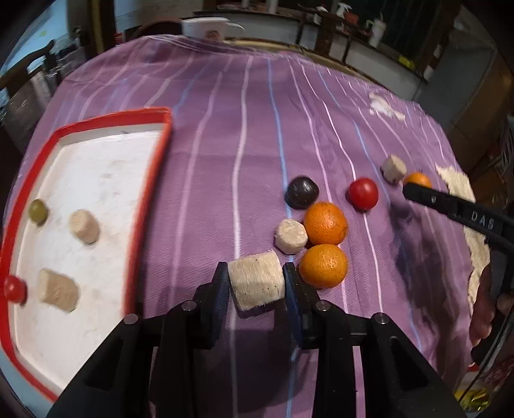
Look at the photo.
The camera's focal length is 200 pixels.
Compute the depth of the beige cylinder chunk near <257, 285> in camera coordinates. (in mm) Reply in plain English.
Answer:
The camera sees the beige cylinder chunk near <257, 285> at a depth of 103 millimetres.
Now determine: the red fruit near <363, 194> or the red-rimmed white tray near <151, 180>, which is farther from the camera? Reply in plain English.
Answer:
Of the red fruit near <363, 194> and the red-rimmed white tray near <151, 180>, the more distant from the viewpoint is the red fruit.
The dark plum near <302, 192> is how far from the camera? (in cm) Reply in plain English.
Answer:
The distance between the lens and the dark plum near <302, 192> is 15.6 centimetres.
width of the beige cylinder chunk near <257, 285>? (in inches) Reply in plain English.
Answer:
In reality, the beige cylinder chunk near <257, 285> is 1.2 inches wide.
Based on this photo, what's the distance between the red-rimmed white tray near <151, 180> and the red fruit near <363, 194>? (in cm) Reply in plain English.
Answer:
The estimated distance from the red fruit near <363, 194> to the red-rimmed white tray near <151, 180> is 18.0 centimetres.
